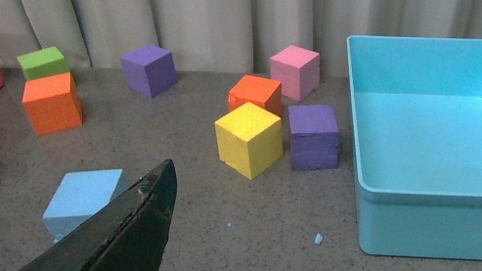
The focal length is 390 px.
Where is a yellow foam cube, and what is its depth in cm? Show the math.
Position in the image: (249, 136)
Edges: (232, 111), (269, 167)
Span in pixels = √((269 - 232)² + (167 - 111)²) = 67 px
Physical span ≈ 8.4 cm
Depth = focal length · physical span / span in pixels = 390 · 8.4 / 67 = 48.9 cm
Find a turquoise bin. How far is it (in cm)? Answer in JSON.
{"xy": [445, 108], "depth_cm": 60.9}
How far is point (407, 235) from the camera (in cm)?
35.9
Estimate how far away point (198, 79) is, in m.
0.695
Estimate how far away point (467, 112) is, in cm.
60.0
